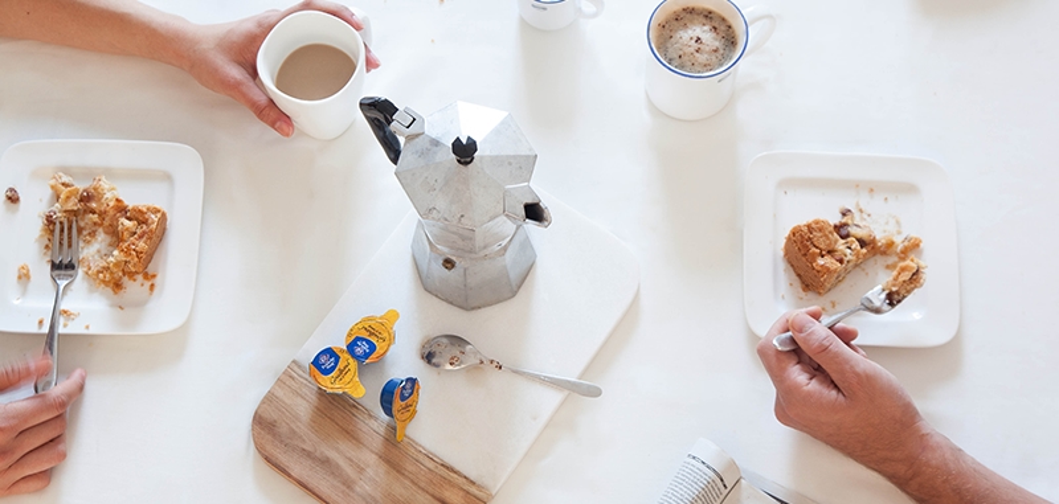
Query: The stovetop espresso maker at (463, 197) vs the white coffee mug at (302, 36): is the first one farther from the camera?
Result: No
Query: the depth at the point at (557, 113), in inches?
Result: Around 33.7 inches.
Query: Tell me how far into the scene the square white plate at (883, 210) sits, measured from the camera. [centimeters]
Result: 81.6 centimeters, roughly.
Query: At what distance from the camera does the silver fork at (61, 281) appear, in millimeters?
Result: The camera is 794 millimeters from the silver fork at (61, 281).
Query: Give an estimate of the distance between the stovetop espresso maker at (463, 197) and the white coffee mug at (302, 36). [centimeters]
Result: I'd say 25.4 centimeters.
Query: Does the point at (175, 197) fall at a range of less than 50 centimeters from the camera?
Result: No
